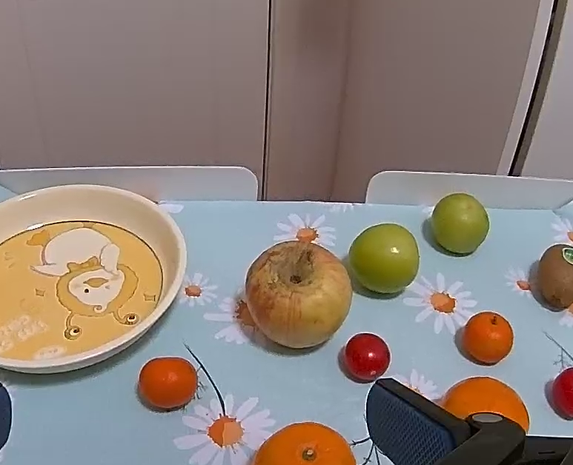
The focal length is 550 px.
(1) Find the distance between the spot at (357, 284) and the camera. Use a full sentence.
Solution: The spot at (357, 284) is at a depth of 44.7 cm.
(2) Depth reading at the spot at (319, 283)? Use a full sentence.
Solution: Relative to the camera, the spot at (319, 283) sits at a depth of 35.9 cm.
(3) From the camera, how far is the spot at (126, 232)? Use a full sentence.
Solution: The picture puts the spot at (126, 232) at a depth of 45.8 cm.
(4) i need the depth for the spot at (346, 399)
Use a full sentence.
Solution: The range from the camera to the spot at (346, 399) is 36.0 cm.
